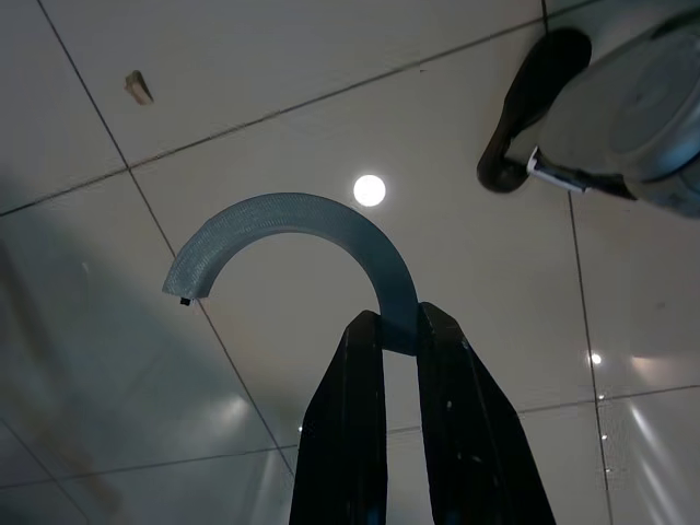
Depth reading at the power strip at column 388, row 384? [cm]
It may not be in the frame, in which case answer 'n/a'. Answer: n/a
Check whether the distance from the camera to the curved grey plastic strip at column 290, row 225 is below 6 cm. It may not be in the frame, in which case answer 'n/a'. Answer: no
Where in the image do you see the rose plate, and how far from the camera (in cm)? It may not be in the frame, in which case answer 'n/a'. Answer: n/a
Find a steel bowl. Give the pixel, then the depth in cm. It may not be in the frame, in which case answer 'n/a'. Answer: n/a
